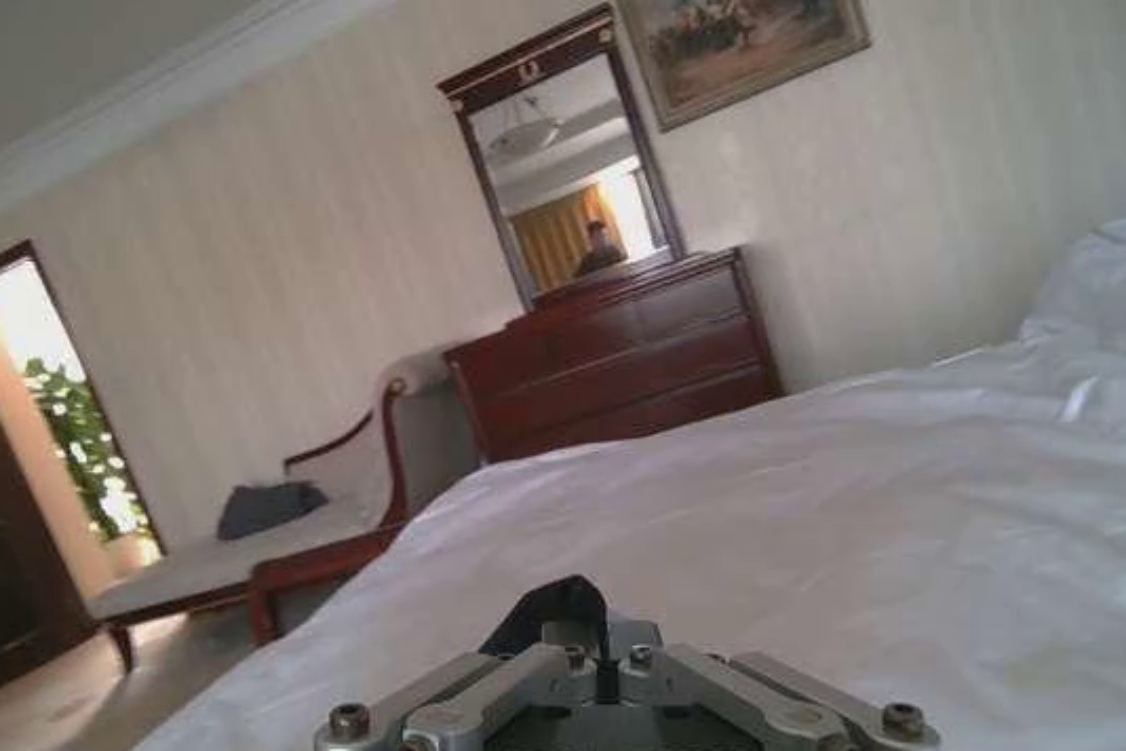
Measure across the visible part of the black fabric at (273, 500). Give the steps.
Real size ~ 42.7 cm
Edges: (220, 518), (314, 487)
Size in pixels = sqrt((314 - 220)**2 + (518 - 487)**2) = 99 px
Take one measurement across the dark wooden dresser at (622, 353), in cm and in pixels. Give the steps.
Real size ~ 109.0 cm
Edges: (463, 398), (758, 316)
Size in pixels = sqrt((758 - 463)**2 + (398 - 316)**2) = 306 px
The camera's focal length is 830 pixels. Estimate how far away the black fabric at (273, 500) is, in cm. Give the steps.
Depth = focal length * real size / size in pixels = 830 * 42.7 / 99 = 358.0 cm
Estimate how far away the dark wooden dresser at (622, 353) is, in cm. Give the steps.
Depth = focal length * real size / size in pixels = 830 * 109.0 / 306 = 295.7 cm
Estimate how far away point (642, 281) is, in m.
2.790
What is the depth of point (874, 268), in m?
2.996
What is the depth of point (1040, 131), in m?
2.752
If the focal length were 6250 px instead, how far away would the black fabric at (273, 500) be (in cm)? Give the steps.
Depth = focal length * real size / size in pixels = 6250 * 42.7 / 99 = 2695.7 cm
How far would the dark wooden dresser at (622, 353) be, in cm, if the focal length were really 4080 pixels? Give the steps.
Depth = focal length * real size / size in pixels = 4080 * 109.0 / 306 = 1453.3 cm
